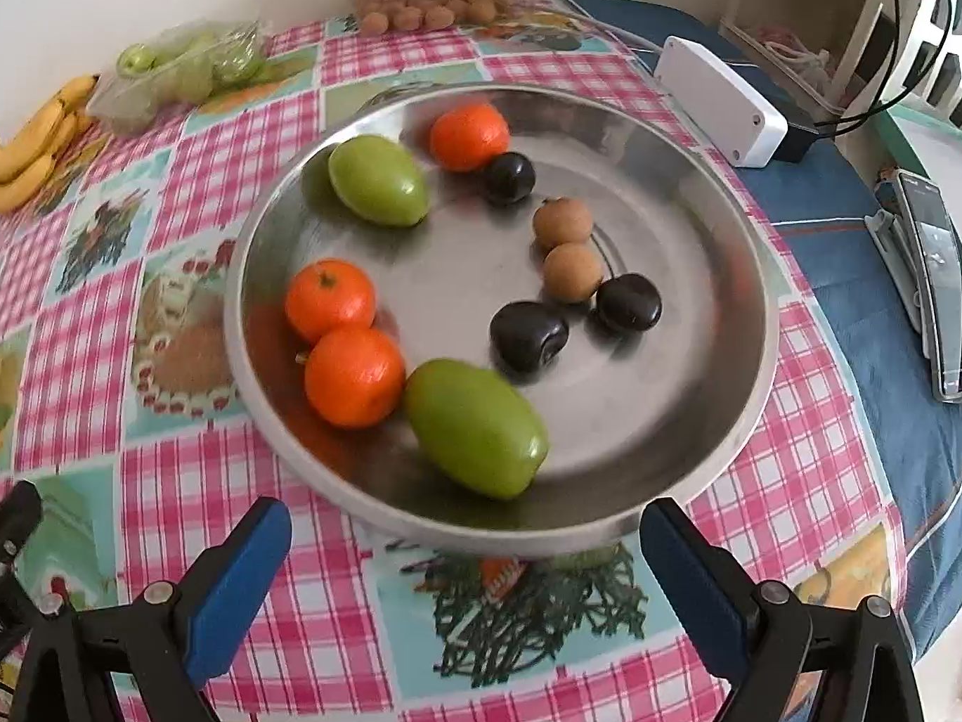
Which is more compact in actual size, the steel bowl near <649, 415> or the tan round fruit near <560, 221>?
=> The tan round fruit
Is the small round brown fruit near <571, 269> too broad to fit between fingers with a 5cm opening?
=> No
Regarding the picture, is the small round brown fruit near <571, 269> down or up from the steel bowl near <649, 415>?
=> Up
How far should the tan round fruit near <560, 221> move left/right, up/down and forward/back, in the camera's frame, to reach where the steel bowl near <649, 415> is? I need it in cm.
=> Right 3.3cm, then down 8.4cm, then back 1.4cm
